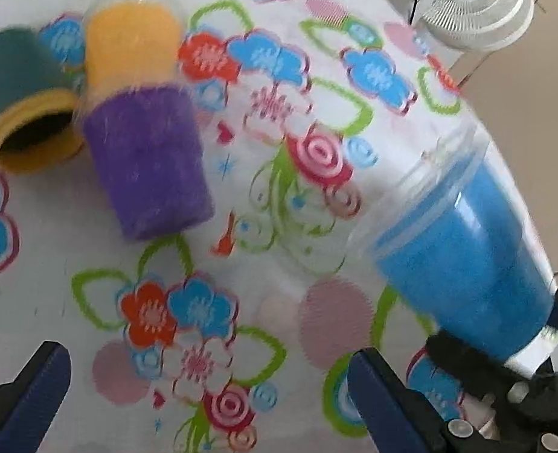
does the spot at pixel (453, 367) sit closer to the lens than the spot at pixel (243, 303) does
yes
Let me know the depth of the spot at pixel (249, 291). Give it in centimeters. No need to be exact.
22 cm
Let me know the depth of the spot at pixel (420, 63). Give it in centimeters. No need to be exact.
37 cm
